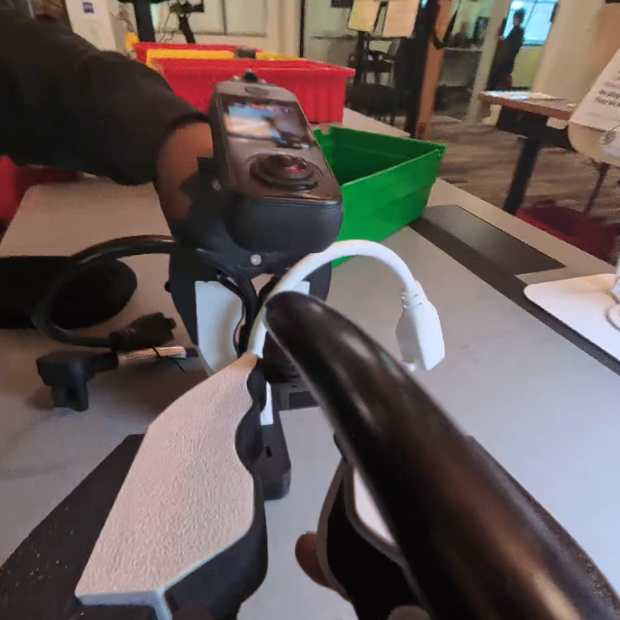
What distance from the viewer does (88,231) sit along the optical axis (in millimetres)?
614

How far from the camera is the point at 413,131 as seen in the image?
3461 mm

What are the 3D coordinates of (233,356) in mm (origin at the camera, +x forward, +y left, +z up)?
(269, 49, -31)

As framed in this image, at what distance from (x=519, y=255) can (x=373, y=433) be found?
61.9cm

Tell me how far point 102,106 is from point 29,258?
27.5 centimetres

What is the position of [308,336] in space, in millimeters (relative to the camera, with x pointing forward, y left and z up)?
(73, 0, -5)

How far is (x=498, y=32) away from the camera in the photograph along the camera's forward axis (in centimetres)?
531.2

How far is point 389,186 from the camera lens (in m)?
0.57

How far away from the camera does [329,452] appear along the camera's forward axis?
0.949 ft

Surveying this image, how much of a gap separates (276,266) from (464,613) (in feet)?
0.71

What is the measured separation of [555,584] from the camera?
0.152 feet

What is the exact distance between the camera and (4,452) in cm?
27.7

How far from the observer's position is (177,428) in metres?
0.09

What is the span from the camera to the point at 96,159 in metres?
0.32

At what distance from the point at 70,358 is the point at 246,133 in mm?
211

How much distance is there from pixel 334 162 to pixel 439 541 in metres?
0.79

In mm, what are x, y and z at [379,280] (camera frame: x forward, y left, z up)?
(522, -83, 30)
